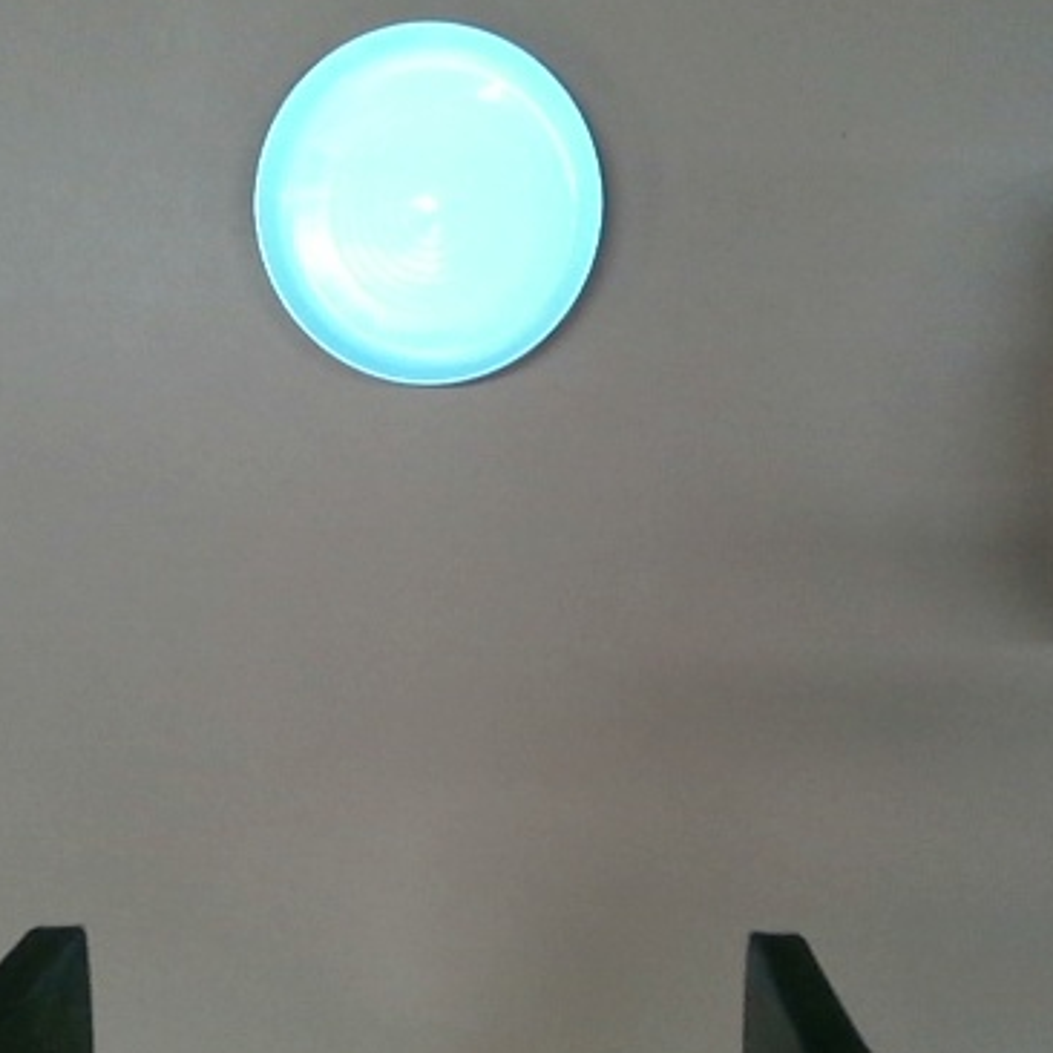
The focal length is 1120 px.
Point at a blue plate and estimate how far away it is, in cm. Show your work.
Position in the image: (430, 194)
Edges: (430, 24), (430, 384)
Span in the image = 384 - 24 = 360 px
True span ≈ 18.5 cm
Distance from the camera = focal length · true span / span in the image = 1120 · 18.5 / 360 = 57.6 cm
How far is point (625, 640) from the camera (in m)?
0.64
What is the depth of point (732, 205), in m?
0.60
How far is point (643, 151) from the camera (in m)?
0.59
